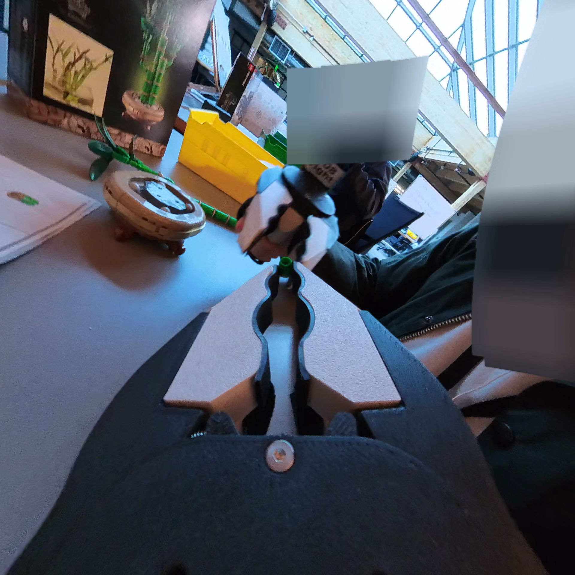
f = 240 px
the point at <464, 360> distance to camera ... 25 cm
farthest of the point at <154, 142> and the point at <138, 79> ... the point at <154, 142>
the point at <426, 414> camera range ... 6 cm
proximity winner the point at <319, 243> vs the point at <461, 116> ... the point at <319, 243>
